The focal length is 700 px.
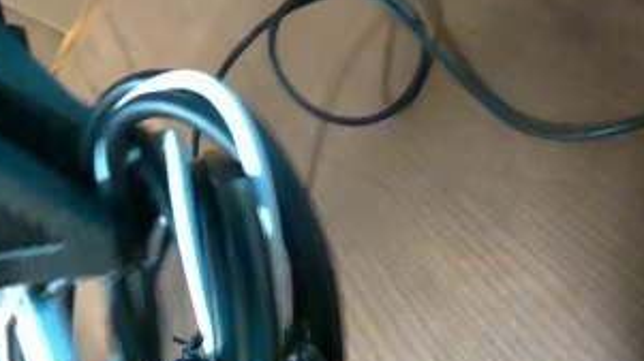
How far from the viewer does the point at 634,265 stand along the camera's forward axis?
234mm

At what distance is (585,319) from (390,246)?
96 mm

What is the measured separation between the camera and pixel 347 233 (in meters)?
0.341

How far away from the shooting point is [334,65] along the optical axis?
15.67 inches

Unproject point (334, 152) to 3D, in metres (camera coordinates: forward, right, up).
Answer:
(0.372, 0.006, 0.015)

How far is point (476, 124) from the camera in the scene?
0.304 m

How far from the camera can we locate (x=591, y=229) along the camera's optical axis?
0.249 m

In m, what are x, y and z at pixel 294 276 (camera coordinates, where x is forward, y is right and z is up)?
(0.100, -0.004, -0.014)

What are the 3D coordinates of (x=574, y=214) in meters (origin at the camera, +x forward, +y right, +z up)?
(0.256, 0.087, -0.012)

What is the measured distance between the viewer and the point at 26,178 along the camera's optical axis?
0.137 m

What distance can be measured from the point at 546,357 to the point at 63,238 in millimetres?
173

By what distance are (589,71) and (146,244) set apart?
0.634 ft

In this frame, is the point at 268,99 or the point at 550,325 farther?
the point at 268,99

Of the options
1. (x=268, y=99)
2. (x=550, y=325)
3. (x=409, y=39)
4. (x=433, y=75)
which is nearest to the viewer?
(x=550, y=325)

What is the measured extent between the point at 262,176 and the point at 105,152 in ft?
0.156

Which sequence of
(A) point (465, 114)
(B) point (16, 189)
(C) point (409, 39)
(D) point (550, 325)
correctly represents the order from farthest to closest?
(C) point (409, 39) → (A) point (465, 114) → (D) point (550, 325) → (B) point (16, 189)

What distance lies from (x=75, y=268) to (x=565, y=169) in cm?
18.7

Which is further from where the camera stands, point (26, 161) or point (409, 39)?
point (409, 39)

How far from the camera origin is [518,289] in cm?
26.2

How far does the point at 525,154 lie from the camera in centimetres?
28.0

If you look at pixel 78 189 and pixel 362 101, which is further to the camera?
pixel 362 101

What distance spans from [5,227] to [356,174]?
228mm

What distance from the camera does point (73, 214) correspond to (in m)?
0.136
